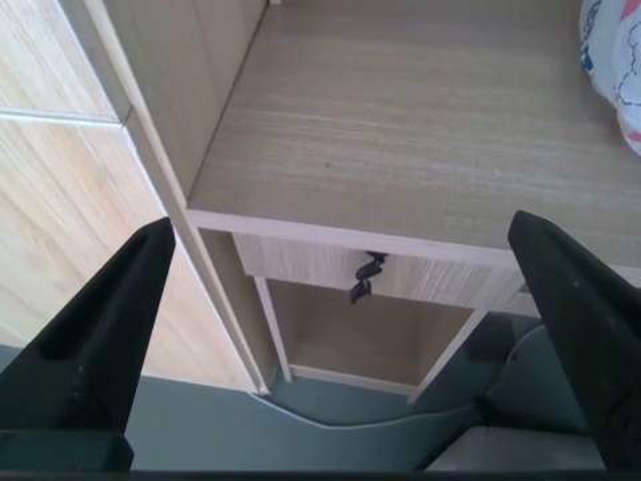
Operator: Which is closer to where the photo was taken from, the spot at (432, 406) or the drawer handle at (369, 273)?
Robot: The drawer handle at (369, 273).
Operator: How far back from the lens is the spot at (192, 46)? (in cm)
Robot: 33 cm.
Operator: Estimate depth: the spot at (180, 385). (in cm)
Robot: 93 cm.
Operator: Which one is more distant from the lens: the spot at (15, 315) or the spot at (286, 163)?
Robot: The spot at (15, 315).
